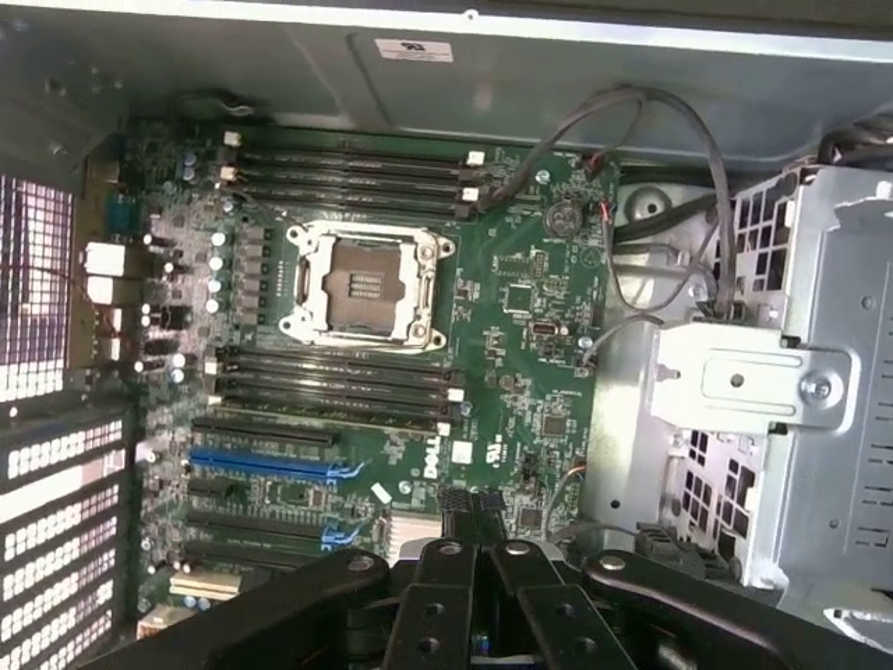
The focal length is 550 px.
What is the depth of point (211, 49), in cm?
24.0
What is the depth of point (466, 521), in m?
0.137
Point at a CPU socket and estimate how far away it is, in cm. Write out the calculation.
Position in the image: (364, 278)
Edge pixels: (296, 280), (432, 292)
Apparent size = sqrt((432 - 296)^2 + (292 - 280)^2) = 137 px
Actual size: about 8.3 cm
Depth = focal length * actual size / apparent size = 550 * 8.3 / 137 = 33.3 cm
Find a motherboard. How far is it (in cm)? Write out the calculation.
Position in the image: (364, 338)
Edge pixels: (134, 376), (592, 395)
Apparent size = sqrt((592 - 134)^2 + (395 - 376)^2) = 458 px
Actual size: about 28.8 cm
Depth = focal length * actual size / apparent size = 550 * 28.8 / 458 = 34.6 cm
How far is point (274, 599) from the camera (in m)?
0.088
